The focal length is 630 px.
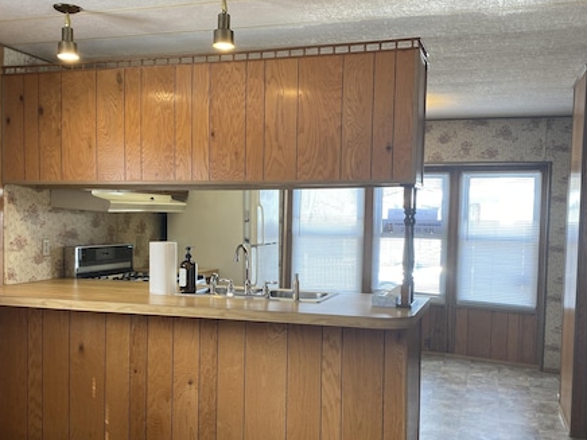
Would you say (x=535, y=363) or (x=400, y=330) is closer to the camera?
(x=400, y=330)

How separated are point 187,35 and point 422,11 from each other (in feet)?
4.18

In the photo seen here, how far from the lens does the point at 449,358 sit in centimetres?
616

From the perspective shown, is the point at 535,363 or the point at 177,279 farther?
the point at 535,363

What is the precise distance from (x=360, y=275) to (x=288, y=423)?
3345 millimetres

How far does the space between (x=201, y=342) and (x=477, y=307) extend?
12.2ft

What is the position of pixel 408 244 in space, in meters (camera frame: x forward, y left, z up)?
(3.06, -0.56, -0.12)

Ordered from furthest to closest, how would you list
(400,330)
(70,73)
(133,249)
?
(133,249), (70,73), (400,330)

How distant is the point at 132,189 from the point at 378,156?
4.84ft

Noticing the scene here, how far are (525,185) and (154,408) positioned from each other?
13.8 feet

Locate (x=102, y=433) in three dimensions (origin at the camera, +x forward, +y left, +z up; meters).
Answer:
(3.40, 1.05, -1.18)

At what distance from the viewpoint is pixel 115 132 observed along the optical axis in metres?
3.52

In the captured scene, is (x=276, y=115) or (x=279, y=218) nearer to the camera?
(x=276, y=115)

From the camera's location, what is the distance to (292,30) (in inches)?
134

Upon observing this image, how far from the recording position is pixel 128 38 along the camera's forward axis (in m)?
3.57

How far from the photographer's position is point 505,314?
239 inches

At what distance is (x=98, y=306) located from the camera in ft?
10.3

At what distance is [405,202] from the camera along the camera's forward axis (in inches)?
123

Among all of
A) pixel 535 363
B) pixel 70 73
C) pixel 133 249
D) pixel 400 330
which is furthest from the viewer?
pixel 535 363

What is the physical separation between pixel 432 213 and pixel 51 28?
13.4 ft

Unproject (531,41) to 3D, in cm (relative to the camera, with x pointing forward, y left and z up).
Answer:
(352, -130, 97)

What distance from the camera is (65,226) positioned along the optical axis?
4.19m

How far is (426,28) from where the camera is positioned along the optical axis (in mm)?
3355
